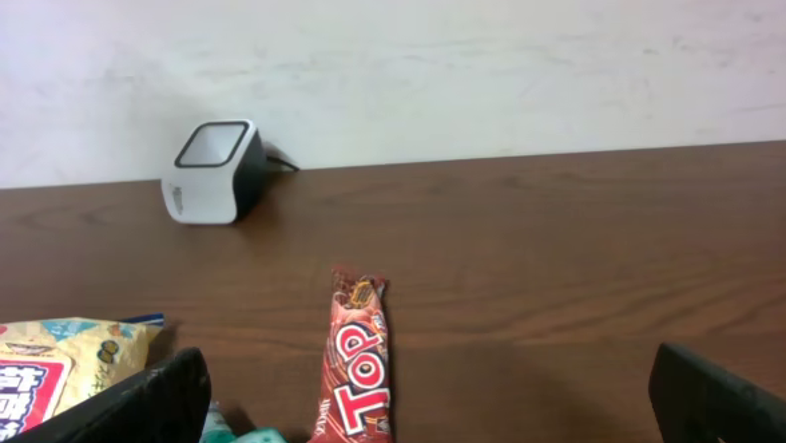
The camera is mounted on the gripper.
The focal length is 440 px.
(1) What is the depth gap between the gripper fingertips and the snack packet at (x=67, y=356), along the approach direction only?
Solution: In the gripper's forward direction, the gap from the tips to the snack packet at (x=67, y=356) measures 0.130 m.
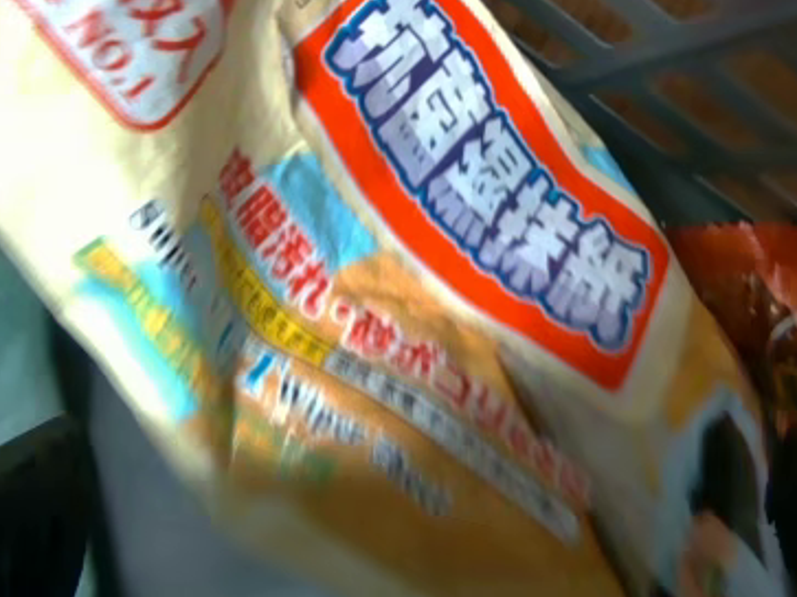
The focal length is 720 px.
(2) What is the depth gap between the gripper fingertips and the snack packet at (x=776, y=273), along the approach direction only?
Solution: In the gripper's forward direction, the gap from the tips to the snack packet at (x=776, y=273) measures 0.080 m.
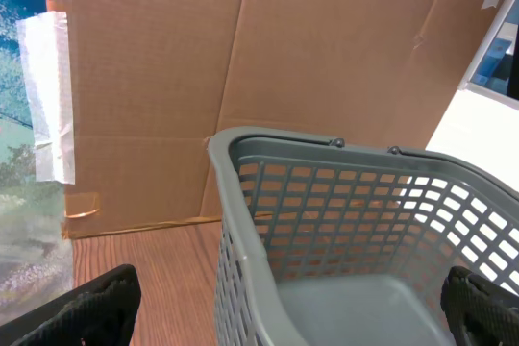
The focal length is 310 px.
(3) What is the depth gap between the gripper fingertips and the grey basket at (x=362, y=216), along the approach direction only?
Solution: In the gripper's forward direction, the gap from the tips to the grey basket measures 0.323 m.
